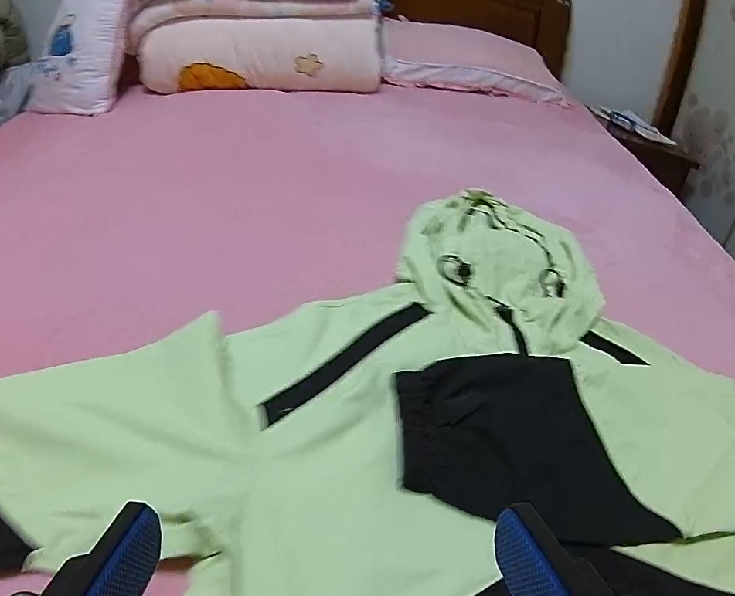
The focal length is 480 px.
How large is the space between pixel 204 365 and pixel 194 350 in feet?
0.07

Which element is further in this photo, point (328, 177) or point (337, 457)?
point (328, 177)

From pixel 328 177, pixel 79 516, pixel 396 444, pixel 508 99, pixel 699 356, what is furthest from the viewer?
pixel 508 99

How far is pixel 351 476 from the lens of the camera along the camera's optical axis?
31.6 cm

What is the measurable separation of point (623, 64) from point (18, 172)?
2129 mm

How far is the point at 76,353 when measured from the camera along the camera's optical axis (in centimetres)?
39.6

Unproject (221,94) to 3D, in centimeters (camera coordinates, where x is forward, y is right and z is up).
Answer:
(108.6, -35.0, 52.7)

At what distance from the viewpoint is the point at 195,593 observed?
225mm

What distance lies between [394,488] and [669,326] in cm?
45.5

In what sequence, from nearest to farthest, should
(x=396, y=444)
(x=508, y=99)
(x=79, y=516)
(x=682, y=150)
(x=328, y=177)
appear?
(x=79, y=516)
(x=396, y=444)
(x=328, y=177)
(x=508, y=99)
(x=682, y=150)

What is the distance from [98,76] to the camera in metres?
0.98

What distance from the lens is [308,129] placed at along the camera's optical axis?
0.91 m

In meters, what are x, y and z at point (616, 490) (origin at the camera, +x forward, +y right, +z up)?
(0.336, 0.213, -0.150)

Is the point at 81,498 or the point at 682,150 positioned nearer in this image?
the point at 81,498

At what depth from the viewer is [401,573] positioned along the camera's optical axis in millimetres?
263

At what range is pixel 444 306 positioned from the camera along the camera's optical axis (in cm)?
47.6

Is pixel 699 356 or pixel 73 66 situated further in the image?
pixel 73 66

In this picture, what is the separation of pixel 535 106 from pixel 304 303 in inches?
45.74

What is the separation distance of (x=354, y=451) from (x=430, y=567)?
10.3 centimetres

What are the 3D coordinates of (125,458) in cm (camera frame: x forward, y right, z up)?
(29.9, -17.6, -11.2)

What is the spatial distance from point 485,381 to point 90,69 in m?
1.19

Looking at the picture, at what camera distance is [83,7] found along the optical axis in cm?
91.2

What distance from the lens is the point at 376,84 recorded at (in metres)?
1.17
